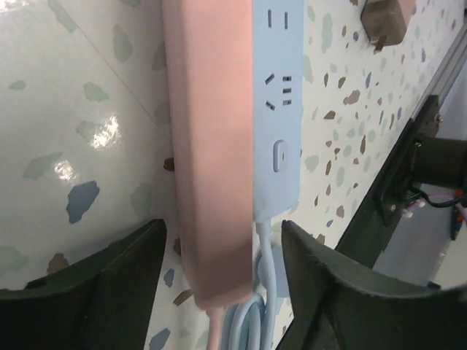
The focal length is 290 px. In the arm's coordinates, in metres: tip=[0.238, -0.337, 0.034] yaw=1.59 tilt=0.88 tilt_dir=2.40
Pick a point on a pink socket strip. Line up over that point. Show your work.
Pink socket strip: pixel (208, 32)
Going straight down, the gripper lands at: (222, 224)
Offset right in the image ≈ -0.016 m
Offset up in the image ≈ 0.087 m
Image right, in the arm's axes = (cos(yaw), sin(yaw)) = (cos(1.59), sin(1.59)) = (-0.019, 1.000)
Image up, in the arm's axes = (-sin(yaw), cos(yaw)) = (-1.000, -0.019)
Move = offset right × image right + offset up × image up = -0.016 × (-0.019, 1.000) + 0.087 × (-1.000, -0.019) = (-0.087, -0.018) m
Target = tip + move = (0.238, -0.337) + (-0.087, -0.018) = (0.151, -0.355) m
Length of the move = √((-0.087)² + (-0.018)²) = 0.089 m
Lined up to begin with (within 0.02 m)? 0.089 ≥ 0.02, so no
